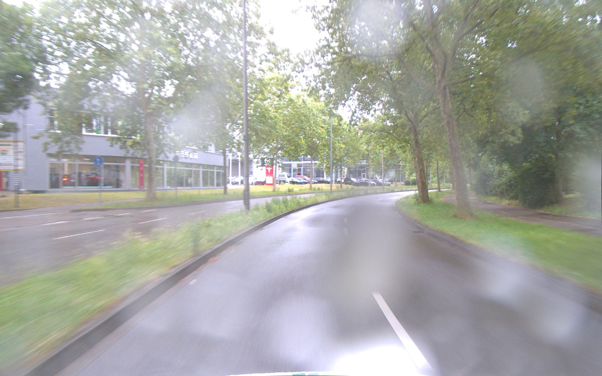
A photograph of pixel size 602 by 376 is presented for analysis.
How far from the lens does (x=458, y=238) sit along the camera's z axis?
1427cm

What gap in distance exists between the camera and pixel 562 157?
98.4 ft

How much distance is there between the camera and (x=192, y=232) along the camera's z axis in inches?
466

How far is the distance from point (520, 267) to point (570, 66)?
31.5 ft

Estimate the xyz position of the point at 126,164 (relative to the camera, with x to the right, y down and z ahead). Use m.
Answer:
(-16.80, -1.88, 47.45)

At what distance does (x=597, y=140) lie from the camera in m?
26.8

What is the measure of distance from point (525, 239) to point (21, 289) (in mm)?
11073

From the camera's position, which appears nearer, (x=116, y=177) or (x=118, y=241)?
(x=118, y=241)

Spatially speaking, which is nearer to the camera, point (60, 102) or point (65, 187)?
point (60, 102)

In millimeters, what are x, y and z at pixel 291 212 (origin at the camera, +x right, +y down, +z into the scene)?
(-781, 1377, 26664)

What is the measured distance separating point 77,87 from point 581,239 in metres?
26.0

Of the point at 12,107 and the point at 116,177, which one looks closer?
the point at 12,107

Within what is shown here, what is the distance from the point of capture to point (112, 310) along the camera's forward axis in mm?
5257

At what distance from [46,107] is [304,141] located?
4396 cm

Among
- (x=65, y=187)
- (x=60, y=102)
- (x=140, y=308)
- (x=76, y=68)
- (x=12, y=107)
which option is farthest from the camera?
(x=65, y=187)

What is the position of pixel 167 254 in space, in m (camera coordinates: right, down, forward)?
(-2.36, 1.14, 8.66)

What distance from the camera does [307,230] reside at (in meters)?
16.8

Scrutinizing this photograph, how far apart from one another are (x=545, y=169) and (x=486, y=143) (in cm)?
396

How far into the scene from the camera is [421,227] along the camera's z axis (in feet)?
64.3

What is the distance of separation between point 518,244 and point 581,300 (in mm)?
4669

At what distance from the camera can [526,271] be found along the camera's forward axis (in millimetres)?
9382

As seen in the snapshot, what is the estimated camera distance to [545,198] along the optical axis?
102 feet

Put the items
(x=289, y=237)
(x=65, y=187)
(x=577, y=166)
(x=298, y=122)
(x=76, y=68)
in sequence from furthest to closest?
(x=298, y=122), (x=65, y=187), (x=76, y=68), (x=577, y=166), (x=289, y=237)
